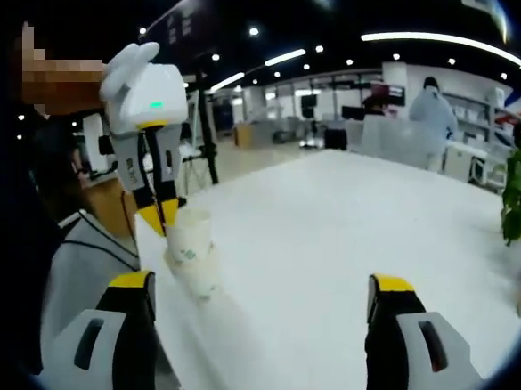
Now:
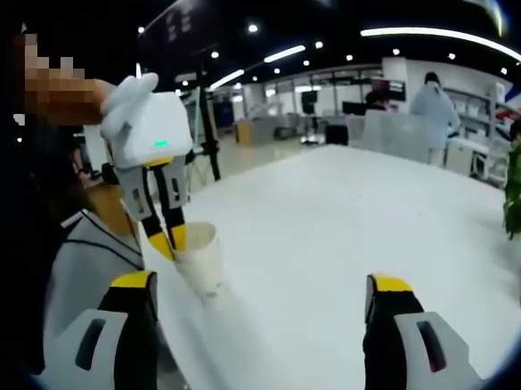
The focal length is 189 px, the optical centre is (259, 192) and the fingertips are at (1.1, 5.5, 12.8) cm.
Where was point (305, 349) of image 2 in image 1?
[299, 353]
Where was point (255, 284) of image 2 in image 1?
[250, 288]
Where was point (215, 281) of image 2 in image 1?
[210, 283]
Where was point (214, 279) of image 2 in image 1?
[209, 281]
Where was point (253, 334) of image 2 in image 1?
[247, 337]
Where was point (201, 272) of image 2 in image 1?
[196, 275]
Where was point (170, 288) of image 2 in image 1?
[166, 290]
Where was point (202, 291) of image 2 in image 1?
[197, 294]
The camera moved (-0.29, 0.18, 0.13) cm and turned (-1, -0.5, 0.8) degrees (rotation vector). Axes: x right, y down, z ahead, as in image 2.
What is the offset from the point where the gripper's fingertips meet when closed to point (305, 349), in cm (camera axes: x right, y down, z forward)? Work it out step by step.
Match in image 1: (299, 353)
Lens distortion: too large to triangulate
Depth by eye ≈ 17.2 cm
Right of the camera ≈ 5.8 cm
Down from the camera ≈ 19.9 cm
Offset = (right, down, depth) - fingertips = (5.8, 19.9, 17.2) - (1.1, 5.5, 12.8) = (4.7, 14.4, 4.4) cm
Between the fingers? no
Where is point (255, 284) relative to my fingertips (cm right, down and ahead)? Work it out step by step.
Match in image 1: (250, 288)
Lens distortion: small
With the camera's turn undone = (250, 288) rotated by (1, 0.5, -0.8) degrees = (253, 284)
Disparity in x = 253 - 255 = -2 px, too small to triangulate
Depth by eye ≈ 29.0 cm
Right of the camera ≈ -0.7 cm
Down from the camera ≈ 15.4 cm
Offset = (right, down, depth) - fingertips = (-0.7, 15.4, 29.0) - (1.1, 5.5, 12.8) = (-1.8, 9.9, 16.2) cm
Between the fingers? no
